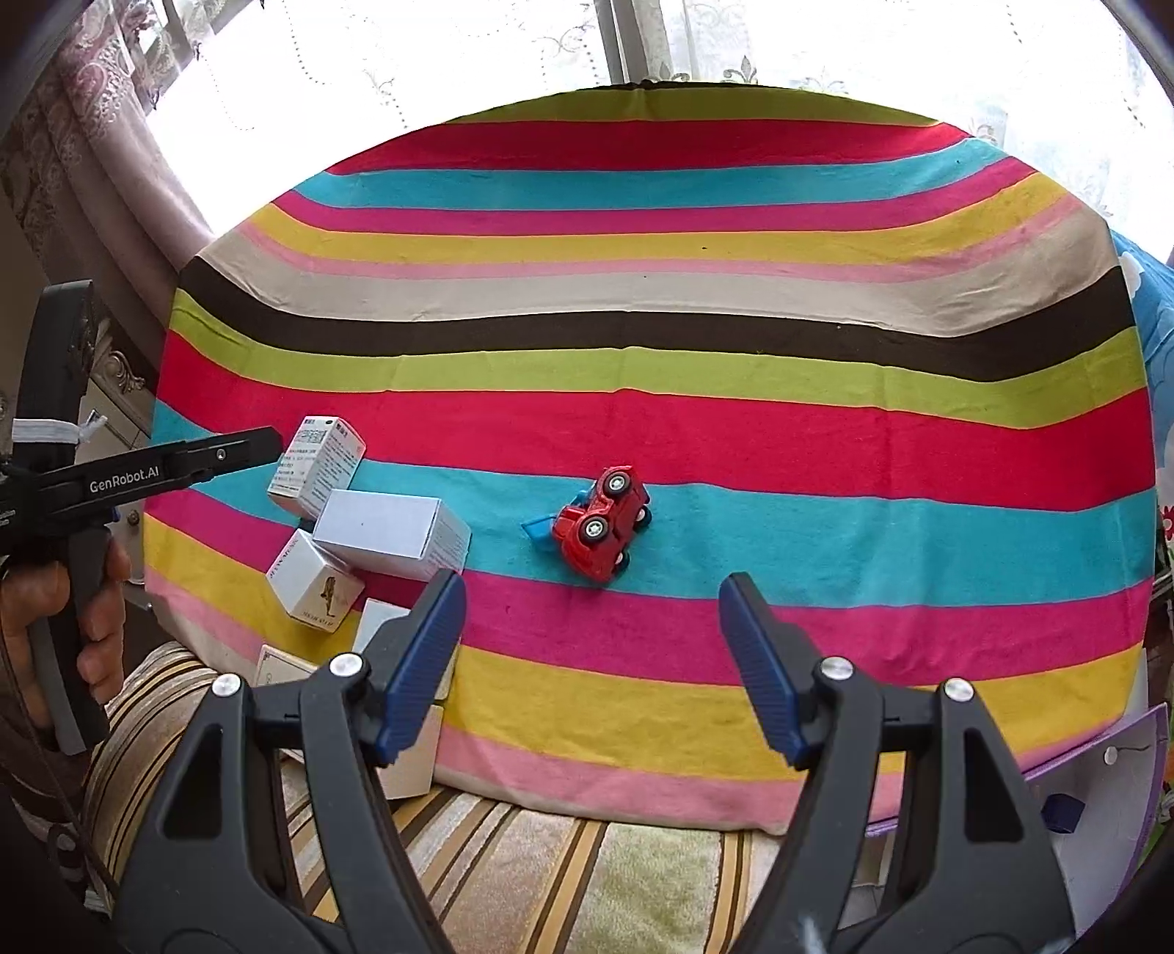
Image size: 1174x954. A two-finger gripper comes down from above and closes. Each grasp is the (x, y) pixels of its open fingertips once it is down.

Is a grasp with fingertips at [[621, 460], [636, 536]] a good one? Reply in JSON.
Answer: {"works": false, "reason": "slips"}

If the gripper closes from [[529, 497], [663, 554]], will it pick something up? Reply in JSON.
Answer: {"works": true}

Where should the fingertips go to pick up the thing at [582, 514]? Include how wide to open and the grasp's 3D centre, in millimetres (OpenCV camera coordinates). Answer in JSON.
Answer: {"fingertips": [[510, 551], [665, 487]], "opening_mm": 89, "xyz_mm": [-4, 34, 235]}

